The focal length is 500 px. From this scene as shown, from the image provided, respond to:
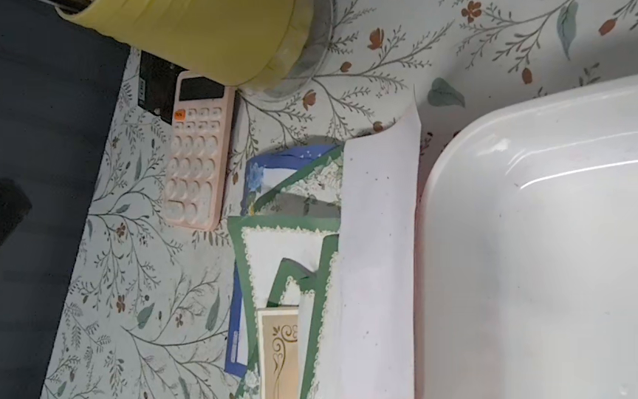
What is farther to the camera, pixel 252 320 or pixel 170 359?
pixel 170 359

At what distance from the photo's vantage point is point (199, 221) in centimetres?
48.3

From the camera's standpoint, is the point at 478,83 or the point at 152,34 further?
the point at 152,34

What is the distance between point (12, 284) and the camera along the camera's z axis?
0.656m

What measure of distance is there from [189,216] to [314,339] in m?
0.200

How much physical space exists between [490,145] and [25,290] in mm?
604

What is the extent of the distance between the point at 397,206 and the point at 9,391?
603mm

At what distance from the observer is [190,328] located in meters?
0.480

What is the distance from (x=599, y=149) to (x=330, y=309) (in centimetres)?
19.6

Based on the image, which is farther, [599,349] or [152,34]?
[152,34]

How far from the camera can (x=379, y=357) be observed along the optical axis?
26.0 centimetres

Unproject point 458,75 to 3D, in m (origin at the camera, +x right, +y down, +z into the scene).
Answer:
(0.093, -0.076, 0.318)

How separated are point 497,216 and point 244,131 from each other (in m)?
0.265

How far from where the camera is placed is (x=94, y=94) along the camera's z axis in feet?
2.192

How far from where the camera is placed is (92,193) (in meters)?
0.692

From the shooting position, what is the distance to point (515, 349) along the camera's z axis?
0.842 ft

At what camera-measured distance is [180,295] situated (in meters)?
0.500

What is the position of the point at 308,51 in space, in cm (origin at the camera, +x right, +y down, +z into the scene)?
(-0.4, -10.8, 41.1)

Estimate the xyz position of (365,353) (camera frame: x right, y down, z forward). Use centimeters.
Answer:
(2.7, 8.0, 27.2)

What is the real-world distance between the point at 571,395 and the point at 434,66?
21.3 centimetres

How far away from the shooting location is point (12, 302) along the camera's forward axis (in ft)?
2.161

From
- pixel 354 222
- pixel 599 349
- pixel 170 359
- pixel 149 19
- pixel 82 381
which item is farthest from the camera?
pixel 82 381

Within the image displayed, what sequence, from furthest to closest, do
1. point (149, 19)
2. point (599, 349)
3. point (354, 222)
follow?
point (149, 19), point (354, 222), point (599, 349)
